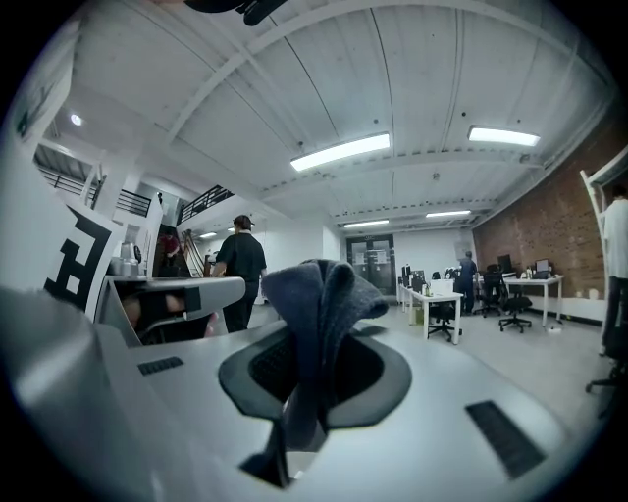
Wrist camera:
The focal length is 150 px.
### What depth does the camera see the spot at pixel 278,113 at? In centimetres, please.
133.0 cm

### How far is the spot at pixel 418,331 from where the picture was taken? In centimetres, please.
226.1 cm

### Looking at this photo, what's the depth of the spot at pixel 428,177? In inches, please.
91.9 in

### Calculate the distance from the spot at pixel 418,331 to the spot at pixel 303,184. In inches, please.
138.2 in

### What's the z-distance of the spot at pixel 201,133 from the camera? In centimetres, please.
140.0 cm

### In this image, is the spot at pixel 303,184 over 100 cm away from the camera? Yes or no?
yes

